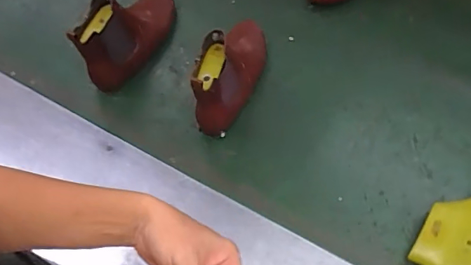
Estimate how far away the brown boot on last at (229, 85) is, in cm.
83.9
